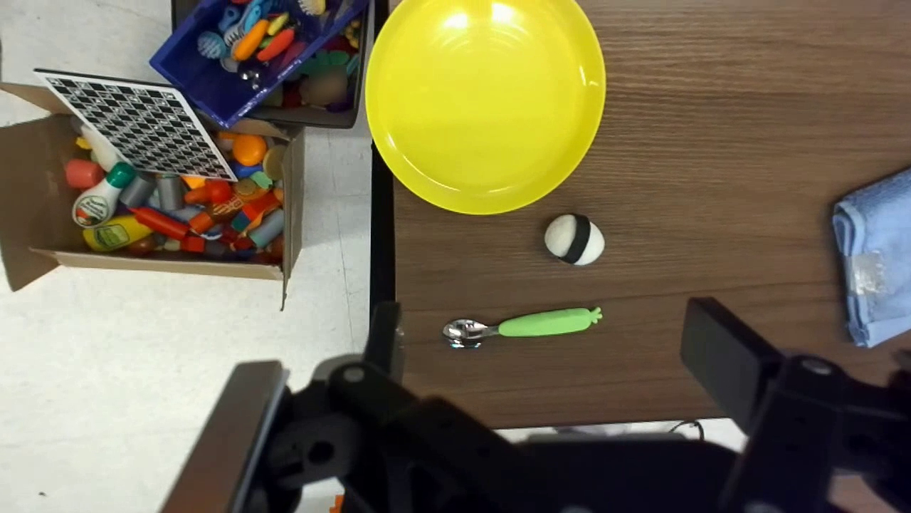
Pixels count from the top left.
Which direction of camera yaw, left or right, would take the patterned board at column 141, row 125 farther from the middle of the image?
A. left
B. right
B. right
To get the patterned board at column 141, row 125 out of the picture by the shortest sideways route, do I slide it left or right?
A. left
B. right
A. left
